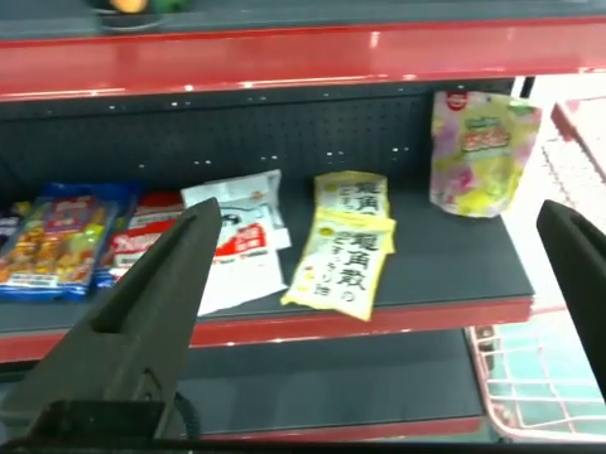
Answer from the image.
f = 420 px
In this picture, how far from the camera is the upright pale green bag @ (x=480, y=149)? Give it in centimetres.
The camera is 67.0 cm from the upright pale green bag @ (x=480, y=149).
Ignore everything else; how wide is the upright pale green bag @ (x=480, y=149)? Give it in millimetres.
Close to 158 mm.
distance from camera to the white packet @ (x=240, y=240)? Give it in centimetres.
I'd say 65.2 cm.
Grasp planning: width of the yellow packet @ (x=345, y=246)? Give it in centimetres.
Probably around 12.5 cm.
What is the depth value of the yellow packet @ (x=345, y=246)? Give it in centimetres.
66.3 cm, roughly.
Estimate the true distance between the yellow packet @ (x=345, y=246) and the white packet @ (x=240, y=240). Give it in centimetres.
About 16.4 cm.
